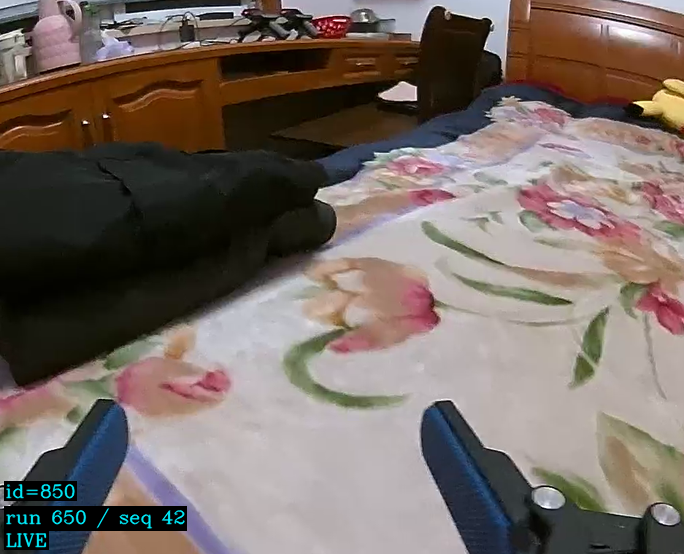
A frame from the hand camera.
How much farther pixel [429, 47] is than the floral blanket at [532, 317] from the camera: 857 millimetres.
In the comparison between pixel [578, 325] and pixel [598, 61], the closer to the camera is pixel [578, 325].
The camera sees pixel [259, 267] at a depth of 359 millimetres.
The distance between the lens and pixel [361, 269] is 360 millimetres.
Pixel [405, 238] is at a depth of 411 millimetres.
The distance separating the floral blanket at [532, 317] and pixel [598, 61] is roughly 1268 millimetres.
